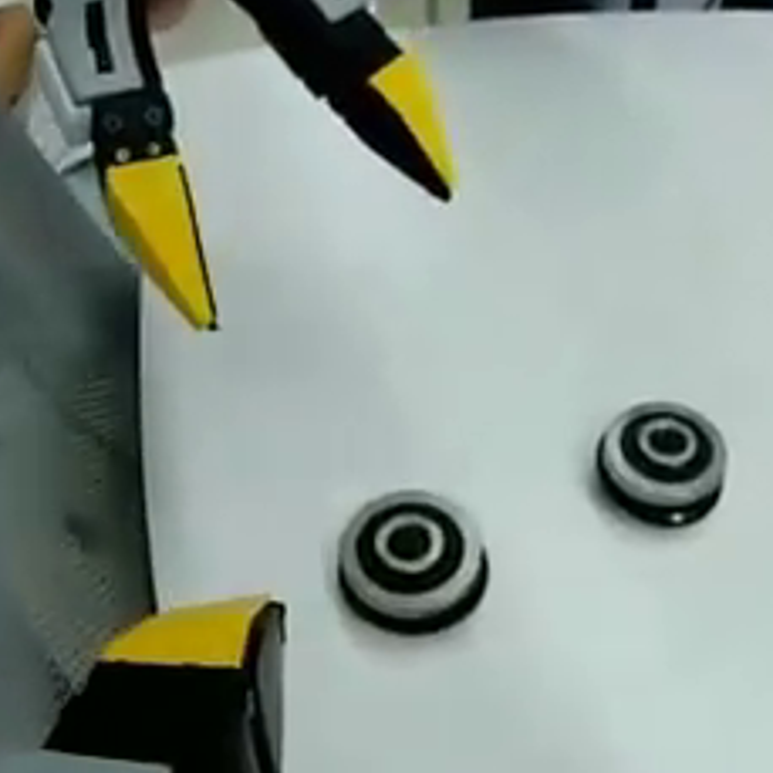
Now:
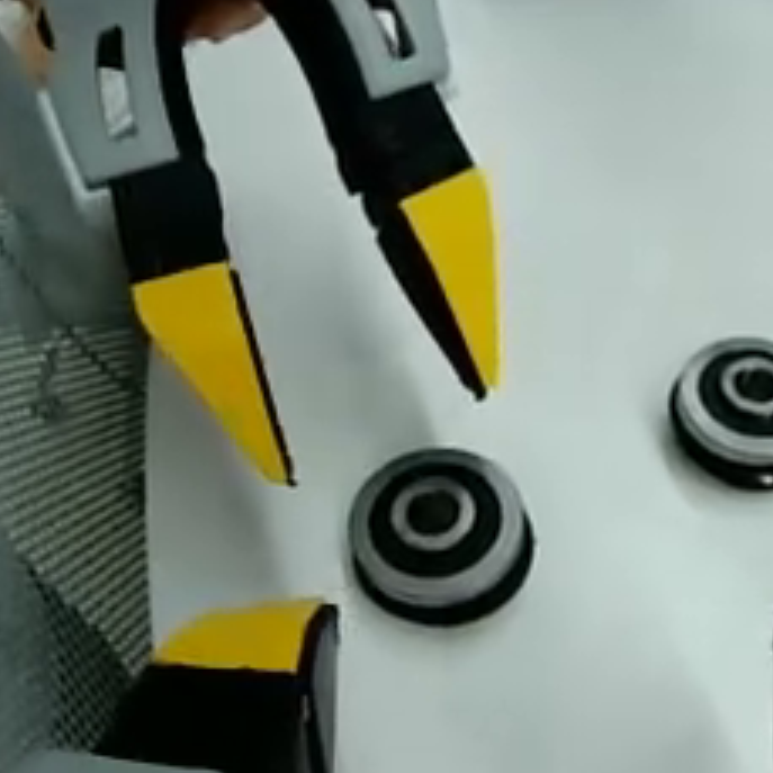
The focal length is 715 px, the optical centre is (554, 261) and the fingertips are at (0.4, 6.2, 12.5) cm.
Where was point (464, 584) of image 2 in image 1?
[432, 601]
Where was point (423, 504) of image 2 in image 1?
[401, 535]
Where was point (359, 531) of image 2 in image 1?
[347, 553]
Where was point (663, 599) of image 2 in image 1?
[592, 614]
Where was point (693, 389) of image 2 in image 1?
[616, 444]
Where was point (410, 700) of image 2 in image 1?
[373, 701]
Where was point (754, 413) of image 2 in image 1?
[666, 464]
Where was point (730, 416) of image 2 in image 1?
[646, 467]
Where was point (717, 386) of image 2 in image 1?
[635, 442]
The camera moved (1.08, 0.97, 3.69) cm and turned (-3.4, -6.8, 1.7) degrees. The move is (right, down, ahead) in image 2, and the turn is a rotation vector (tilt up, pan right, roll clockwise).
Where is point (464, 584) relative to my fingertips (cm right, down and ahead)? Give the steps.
Match in image 1: (432, 601)
Lens distortion: significant, but it mostly cancels in the depth
Corrected for the turn = (432, 601) rotated by (3.4, 6.8, -1.7) degrees = (529, 549)
Disparity in x = 529 - 464 = 65 px
Pixels from centre = 529 - 554 = -25 px
Depth = (focal length × move right - pixels from centre × move ahead) / disparity = (715 × 1.08 - (-25) × 3.69) / 65 = (772.2 - (-92.25)) / 65 = 864.45 / 65 = 13.3 cm
Right of the camera ≈ -1.8 cm
Down from the camera ≈ 6.5 cm
From the fingertips = (right, down, depth) - fingertips = (-1.8, 6.5, 13.3) - (0.4, 6.2, 12.5) = (-2.2, 0.3, 0.8) cm
Between the fingers? maybe
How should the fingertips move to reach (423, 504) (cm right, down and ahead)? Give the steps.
Match in image 1: (401, 535)
Lens distortion: too large to triangulate
Depth ≈ 15.6 cm
Right of the camera ≈ -3.0 cm
Down from the camera ≈ 5.6 cm
From the fingertips = (right, down, depth) - fingertips = (-3.0, 5.6, 15.6) - (0.4, 6.2, 12.5) = (-3.4, -0.6, 3.1) cm
Between the fingers? no
